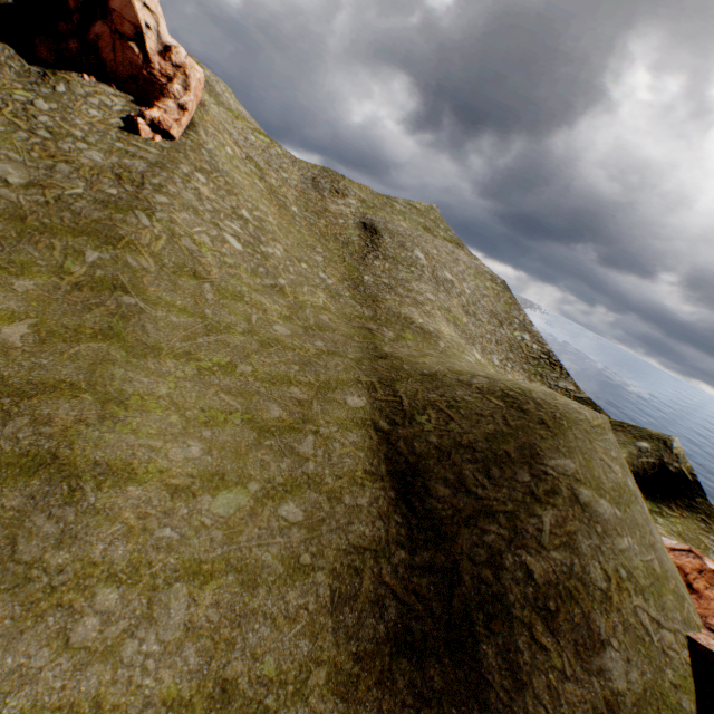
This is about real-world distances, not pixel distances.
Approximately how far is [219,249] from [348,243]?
17.9m

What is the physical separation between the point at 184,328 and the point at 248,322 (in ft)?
12.9

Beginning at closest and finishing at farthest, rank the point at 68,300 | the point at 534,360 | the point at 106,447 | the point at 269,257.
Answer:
the point at 106,447 → the point at 68,300 → the point at 269,257 → the point at 534,360

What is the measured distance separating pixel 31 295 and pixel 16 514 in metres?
9.72

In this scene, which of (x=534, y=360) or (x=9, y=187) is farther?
(x=534, y=360)

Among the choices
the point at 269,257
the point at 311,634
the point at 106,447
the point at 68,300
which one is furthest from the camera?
the point at 269,257

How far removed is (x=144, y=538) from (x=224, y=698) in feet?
17.2

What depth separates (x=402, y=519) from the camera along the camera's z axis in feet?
48.9

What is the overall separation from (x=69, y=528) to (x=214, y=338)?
33.9 ft

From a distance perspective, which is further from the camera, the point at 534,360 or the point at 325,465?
the point at 534,360

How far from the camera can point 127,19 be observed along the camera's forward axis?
86.7 ft

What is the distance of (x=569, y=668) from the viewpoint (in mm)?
12211

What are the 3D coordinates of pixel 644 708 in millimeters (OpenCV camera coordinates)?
(10027, 12286, 12461)

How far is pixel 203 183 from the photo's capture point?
2725cm

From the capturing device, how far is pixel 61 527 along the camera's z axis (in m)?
10.9

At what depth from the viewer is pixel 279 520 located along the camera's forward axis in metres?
14.1

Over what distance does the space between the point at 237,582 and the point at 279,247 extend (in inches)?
971

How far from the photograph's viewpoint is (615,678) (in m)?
12.4

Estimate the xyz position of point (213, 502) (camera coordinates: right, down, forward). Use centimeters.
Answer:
(-542, 551, 1351)

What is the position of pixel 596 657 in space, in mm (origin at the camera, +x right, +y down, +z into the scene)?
(8437, 10600, 12586)

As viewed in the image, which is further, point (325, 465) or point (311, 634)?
point (325, 465)

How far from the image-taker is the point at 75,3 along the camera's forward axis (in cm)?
2655

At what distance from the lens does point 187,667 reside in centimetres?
1042
